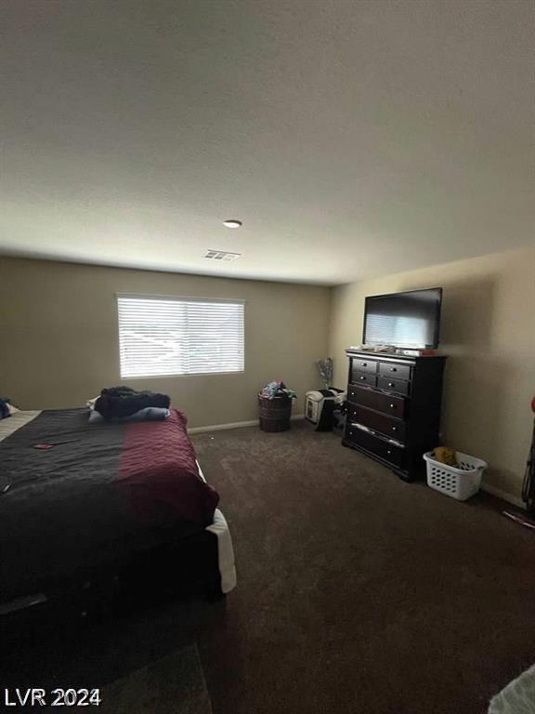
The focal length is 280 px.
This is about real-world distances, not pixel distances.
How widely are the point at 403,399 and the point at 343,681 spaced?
2263mm

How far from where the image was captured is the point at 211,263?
10.9 feet

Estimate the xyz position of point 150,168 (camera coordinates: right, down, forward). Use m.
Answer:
(-0.58, -0.94, 1.42)

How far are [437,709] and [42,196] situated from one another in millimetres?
3186

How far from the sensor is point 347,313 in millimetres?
4641

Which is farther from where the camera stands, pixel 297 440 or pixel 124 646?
pixel 297 440

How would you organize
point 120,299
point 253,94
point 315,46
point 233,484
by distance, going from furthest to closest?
point 120,299 > point 233,484 > point 253,94 > point 315,46

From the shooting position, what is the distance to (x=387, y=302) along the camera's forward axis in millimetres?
3471

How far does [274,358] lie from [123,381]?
88.5 inches

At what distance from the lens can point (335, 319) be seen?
4910 millimetres

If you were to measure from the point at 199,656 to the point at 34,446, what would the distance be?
1575mm

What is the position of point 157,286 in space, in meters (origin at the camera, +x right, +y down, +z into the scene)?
(-1.49, -0.95, 3.85)

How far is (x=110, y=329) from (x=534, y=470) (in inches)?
183

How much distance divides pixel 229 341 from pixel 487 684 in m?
3.88

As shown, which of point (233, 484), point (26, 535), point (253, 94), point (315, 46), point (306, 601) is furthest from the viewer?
point (233, 484)

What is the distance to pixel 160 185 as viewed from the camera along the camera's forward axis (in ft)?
5.16

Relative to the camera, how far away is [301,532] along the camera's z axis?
2.15 meters

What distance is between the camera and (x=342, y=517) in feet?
7.67

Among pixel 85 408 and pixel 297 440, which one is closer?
pixel 85 408

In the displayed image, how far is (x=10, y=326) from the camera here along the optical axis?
3.23 metres

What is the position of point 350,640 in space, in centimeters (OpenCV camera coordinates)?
(41, 138, 139)

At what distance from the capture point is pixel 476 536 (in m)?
2.14

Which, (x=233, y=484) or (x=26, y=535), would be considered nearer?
(x=26, y=535)
